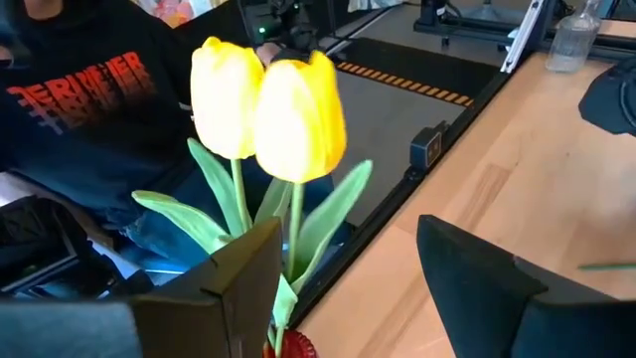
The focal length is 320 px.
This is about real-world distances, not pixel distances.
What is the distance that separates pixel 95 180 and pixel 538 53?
3.021 feet

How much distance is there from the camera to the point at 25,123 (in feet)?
1.584

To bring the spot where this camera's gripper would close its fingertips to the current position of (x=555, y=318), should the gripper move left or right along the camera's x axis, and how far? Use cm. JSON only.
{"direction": "right", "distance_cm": 2.7}

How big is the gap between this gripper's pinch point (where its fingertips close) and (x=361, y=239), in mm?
342

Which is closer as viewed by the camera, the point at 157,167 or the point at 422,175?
the point at 422,175

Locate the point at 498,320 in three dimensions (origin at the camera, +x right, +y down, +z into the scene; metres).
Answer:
(0.037, 0.029, 0.064)

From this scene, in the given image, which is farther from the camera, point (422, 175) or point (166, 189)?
point (166, 189)

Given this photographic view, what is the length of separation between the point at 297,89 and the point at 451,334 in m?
0.086

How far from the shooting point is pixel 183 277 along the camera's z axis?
2.56 inches

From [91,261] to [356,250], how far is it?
13.11 inches

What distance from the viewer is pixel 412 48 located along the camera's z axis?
2437 millimetres

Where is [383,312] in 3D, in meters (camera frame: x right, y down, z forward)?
(0.076, 0.156, 0.369)

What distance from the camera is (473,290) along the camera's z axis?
2.85 inches

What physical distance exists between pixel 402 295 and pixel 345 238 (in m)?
0.110

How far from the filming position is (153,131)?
619mm

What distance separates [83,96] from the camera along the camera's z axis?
0.518 m

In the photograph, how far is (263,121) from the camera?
4.59 inches

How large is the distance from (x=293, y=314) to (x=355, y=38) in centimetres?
274.1

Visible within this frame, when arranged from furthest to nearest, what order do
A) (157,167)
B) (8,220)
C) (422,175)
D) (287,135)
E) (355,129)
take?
(355,129), (157,167), (422,175), (8,220), (287,135)

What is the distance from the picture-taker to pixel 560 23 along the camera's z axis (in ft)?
1.934

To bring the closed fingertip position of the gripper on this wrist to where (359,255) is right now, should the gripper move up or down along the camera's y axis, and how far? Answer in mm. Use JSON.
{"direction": "down", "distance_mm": 87}

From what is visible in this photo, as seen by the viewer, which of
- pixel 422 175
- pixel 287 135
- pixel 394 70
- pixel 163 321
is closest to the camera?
pixel 163 321

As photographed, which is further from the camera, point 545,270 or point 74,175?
point 74,175

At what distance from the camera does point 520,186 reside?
0.453 meters

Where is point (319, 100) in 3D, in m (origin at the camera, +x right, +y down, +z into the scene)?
(0.001, -0.027, 0.112)

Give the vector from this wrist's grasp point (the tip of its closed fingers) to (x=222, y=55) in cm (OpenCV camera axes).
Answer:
(-4.7, -6.5, 1.2)

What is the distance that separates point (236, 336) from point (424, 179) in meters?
0.468
